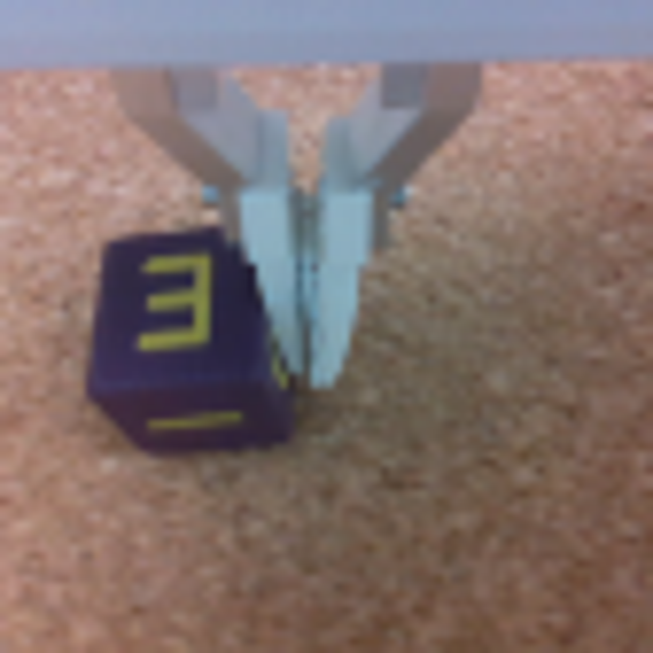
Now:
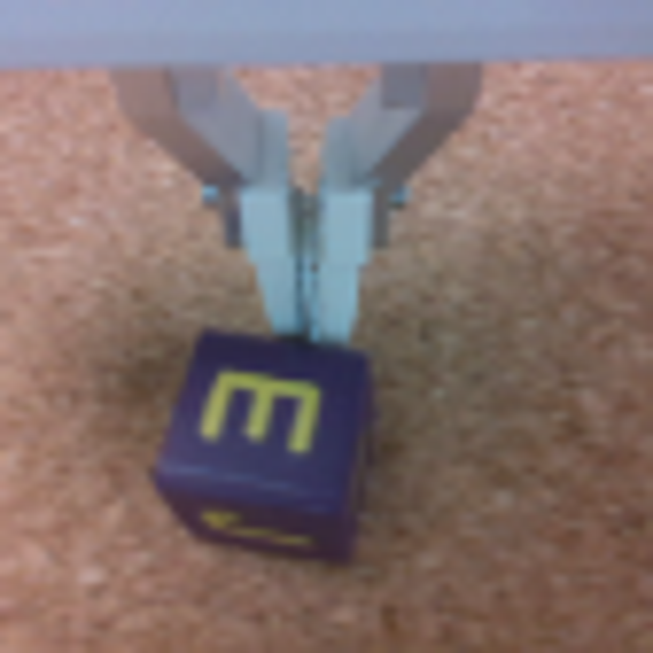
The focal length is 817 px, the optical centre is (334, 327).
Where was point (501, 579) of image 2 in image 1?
[91, 540]
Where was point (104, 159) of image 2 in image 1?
out of view
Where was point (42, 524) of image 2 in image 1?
out of view
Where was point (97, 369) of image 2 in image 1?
out of view
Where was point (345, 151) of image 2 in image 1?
moved
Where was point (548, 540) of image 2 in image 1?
[143, 500]
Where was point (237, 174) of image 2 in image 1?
moved
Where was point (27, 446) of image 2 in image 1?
out of view
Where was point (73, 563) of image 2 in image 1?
out of view
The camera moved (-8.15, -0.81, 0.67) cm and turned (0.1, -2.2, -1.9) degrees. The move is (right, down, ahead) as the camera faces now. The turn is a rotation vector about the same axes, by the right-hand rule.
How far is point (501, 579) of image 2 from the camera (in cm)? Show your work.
Match in image 1: (91, 540)
Lens distortion: small
With the camera's turn undone = (91, 540) rotated by (-0.1, 2.2, 1.9) degrees = (118, 532)
Shift in x = 118 − 501 = -383 px
Pixels from centre = 118 − 334 = -216 px
Depth = (focal length × move right − pixels from centre × move ahead) / shift = (817 × (-8.15) − (-216) × 0.67) / (-383) = (-6658.55 − (-144.72)) / (-383) = -6513.83 / (-383) = 17.0 cm
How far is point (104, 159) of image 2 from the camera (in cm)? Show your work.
Match in image 1: out of view, so can't triangulate
Estimated depth ≈ 23.8 cm
